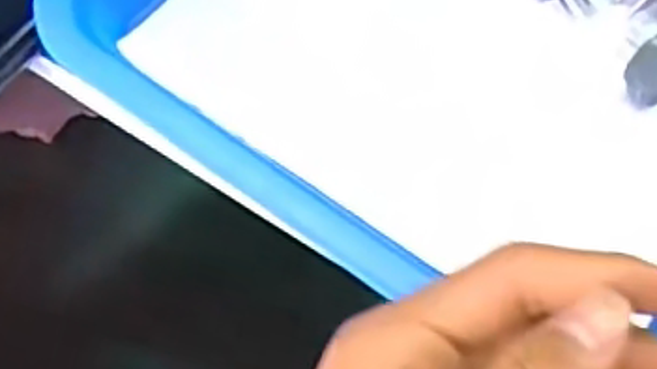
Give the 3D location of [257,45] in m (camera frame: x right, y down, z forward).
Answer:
(-0.026, -0.052, 0.401)

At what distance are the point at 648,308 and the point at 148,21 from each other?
227mm

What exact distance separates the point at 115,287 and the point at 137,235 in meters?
0.06

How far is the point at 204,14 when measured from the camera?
0.40 m

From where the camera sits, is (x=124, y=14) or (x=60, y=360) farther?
(x=60, y=360)

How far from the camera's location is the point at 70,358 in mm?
1070

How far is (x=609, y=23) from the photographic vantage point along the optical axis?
390mm

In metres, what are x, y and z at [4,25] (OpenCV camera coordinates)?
(-0.121, -0.060, 0.409)

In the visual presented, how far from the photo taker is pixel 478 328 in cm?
25.0

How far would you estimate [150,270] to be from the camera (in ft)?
3.56

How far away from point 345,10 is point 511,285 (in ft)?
0.59

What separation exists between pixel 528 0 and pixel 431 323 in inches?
7.36

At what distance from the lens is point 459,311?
9.91 inches

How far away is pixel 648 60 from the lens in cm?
36.1

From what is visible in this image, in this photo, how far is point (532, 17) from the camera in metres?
0.40

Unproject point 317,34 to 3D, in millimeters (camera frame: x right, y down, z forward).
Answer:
(-4, -57, 403)

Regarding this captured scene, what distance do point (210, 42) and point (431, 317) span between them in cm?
18.4

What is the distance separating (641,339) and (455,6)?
0.602 ft

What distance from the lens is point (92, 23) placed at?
379 millimetres
